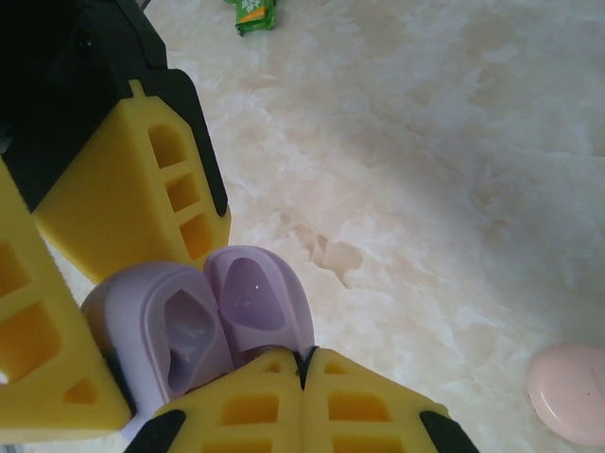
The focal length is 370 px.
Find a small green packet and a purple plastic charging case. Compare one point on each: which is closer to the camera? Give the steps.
Small green packet: pixel (255, 13), depth ~ 36.1 cm
Purple plastic charging case: pixel (152, 315), depth ~ 7.3 cm
Depths: 7.3 < 36.1
Answer: purple plastic charging case
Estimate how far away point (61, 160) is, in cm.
9.7
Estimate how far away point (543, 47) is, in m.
0.280
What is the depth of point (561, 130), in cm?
25.4
